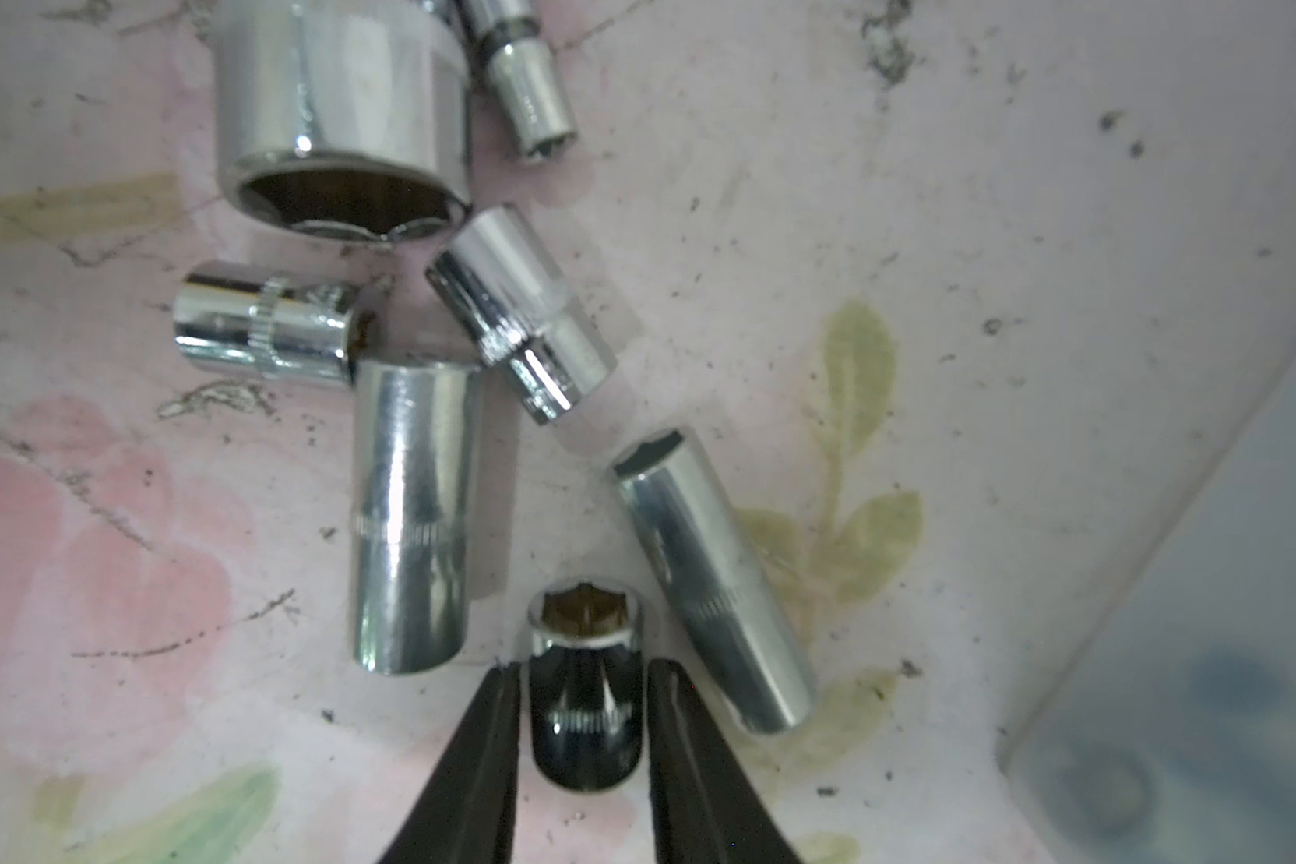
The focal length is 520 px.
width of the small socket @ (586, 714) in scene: 1.9 cm
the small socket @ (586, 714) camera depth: 8.4 cm
